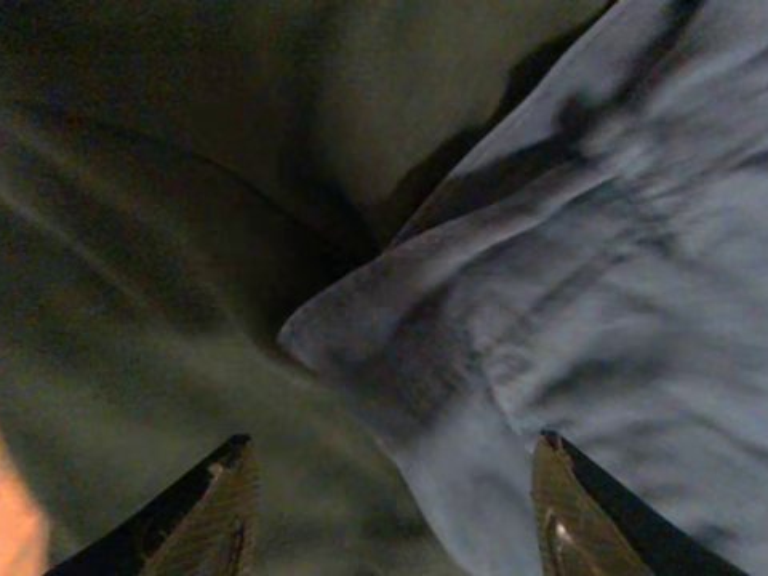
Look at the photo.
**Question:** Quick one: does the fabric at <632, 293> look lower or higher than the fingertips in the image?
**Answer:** Higher

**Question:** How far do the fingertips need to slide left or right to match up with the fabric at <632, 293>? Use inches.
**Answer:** 2.4 in right

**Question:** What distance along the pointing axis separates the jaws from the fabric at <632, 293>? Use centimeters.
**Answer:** About 4.6 cm

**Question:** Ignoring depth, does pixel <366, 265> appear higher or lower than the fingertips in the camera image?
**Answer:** Higher

